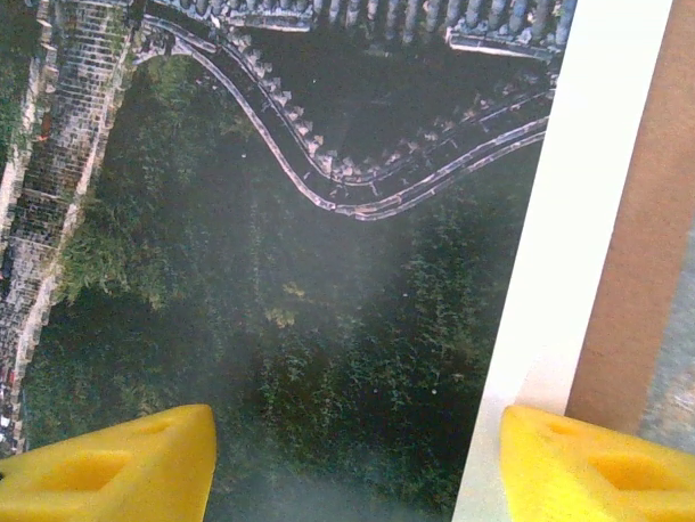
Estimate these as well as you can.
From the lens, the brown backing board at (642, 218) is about 3.5 inches away.
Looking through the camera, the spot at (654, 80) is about 3.4 inches away.
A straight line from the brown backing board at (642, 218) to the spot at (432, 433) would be 2.5 inches long.
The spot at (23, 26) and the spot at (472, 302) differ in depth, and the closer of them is the spot at (472, 302).
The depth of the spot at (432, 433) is 3.9 inches.
